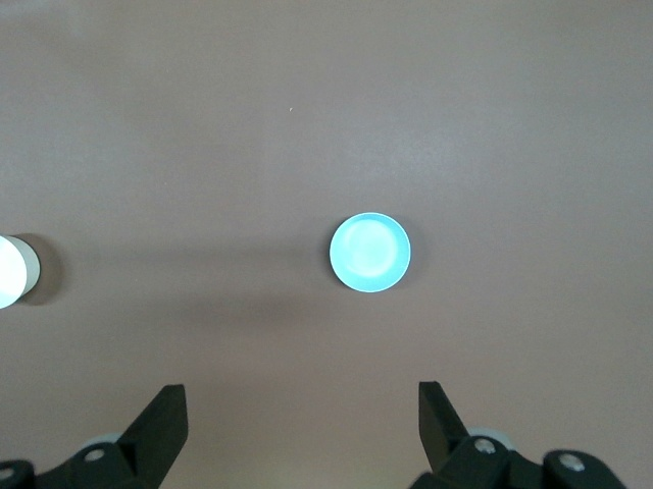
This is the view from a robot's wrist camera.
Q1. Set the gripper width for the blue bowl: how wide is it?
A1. 12.3 cm

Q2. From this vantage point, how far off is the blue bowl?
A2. 62.2 cm

